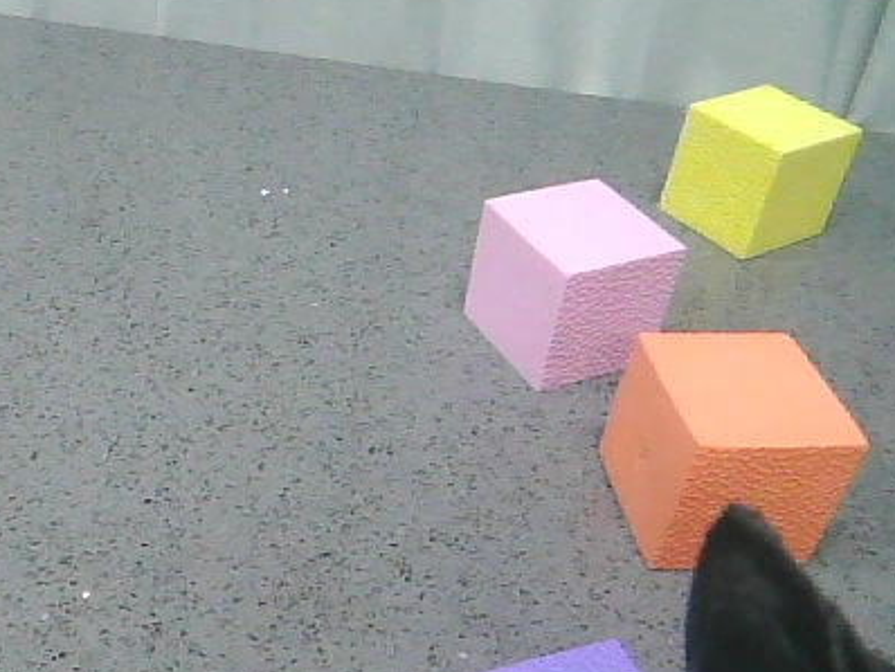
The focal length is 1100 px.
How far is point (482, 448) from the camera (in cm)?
43.4
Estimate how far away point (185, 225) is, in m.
0.55
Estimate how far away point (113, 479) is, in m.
0.41
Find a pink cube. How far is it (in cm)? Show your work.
Location: (574, 270)
Edge pixels: (498, 345), (630, 204)
Apparent size = √((630 − 498)² + (345 − 204)²) = 193 px
True size ≈ 8.1 cm
Depth = focal length × true size / apparent size = 1100 × 8.1 / 193 = 46.2 cm
